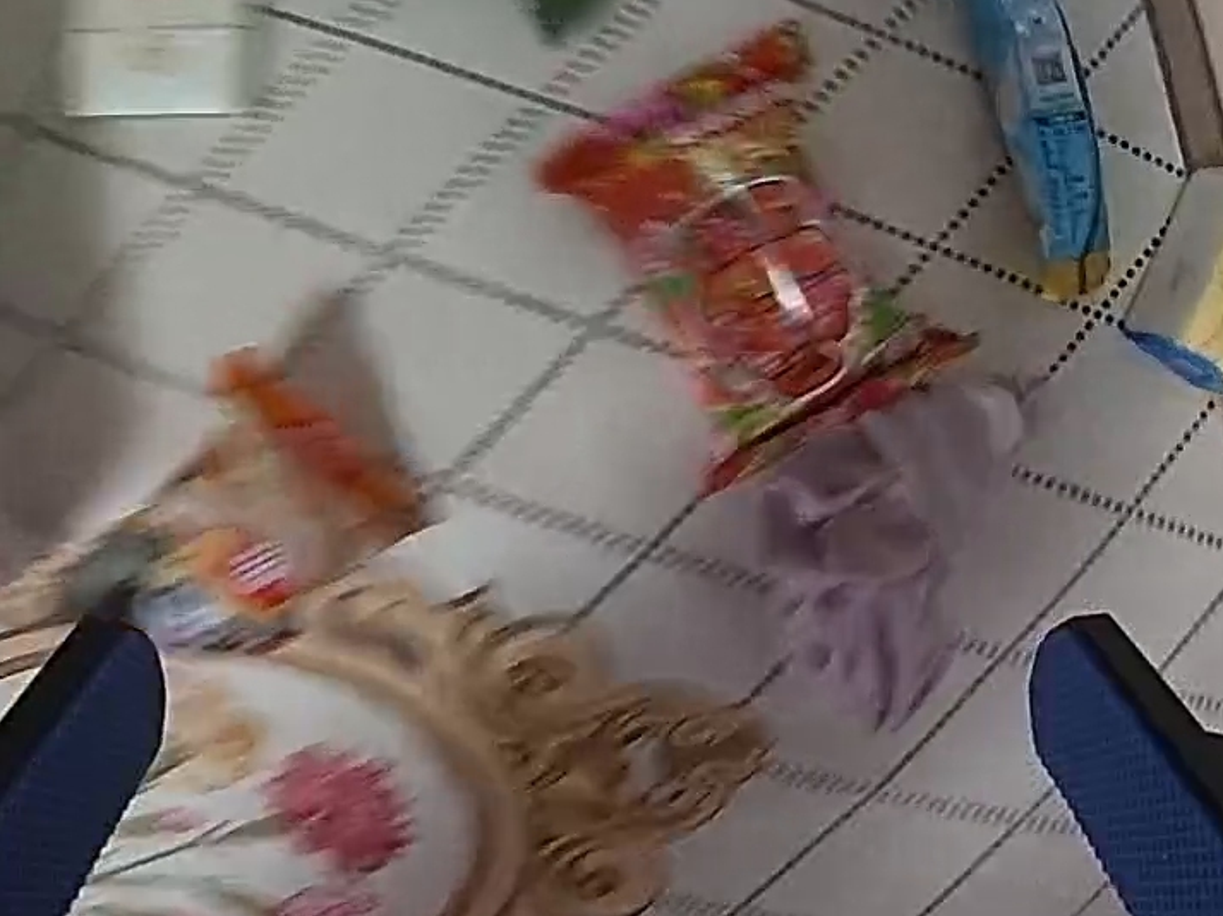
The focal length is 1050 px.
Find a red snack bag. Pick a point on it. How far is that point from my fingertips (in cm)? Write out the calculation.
Where the fingertips would meet: at (592, 589), depth ≈ 13.1 cm
Red snack bag: at (748, 253), depth ≈ 27.1 cm
Forward = object depth − fingertip depth = 27.1 − 13.1 = 14.0 cm
Right of the fingertips ≈ 4.0 cm
Down from the fingertips ≈ -5.1 cm
Distance = √(forward² + right² + down²) = √(14.0² + 4.0² + (-5.1)²) = 15.4 cm
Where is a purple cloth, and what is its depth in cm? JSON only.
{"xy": [851, 537], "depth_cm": 26.6}
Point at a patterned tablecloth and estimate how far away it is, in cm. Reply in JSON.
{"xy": [860, 880], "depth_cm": 30.5}
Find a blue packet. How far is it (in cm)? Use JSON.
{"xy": [1018, 30], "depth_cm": 28.1}
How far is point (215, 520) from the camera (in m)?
0.247
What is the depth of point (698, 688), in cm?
29.9
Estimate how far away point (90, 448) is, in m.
0.286
